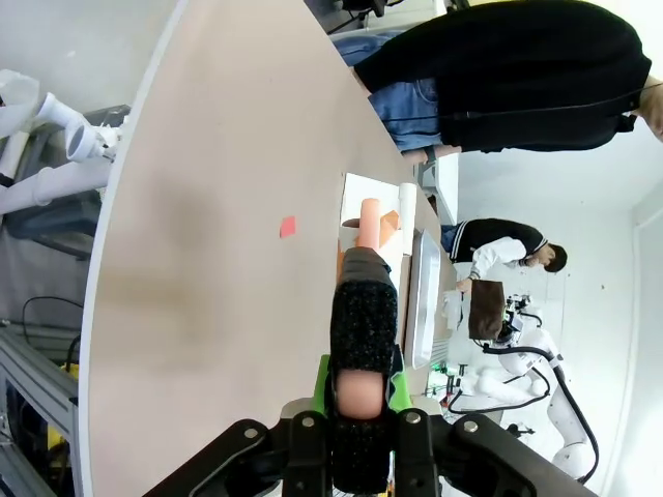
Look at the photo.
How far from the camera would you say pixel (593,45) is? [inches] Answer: It's about 21.0 inches away.
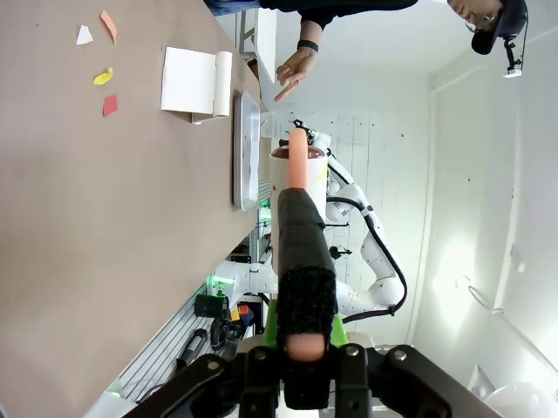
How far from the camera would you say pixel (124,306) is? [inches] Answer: It's about 13.9 inches away.
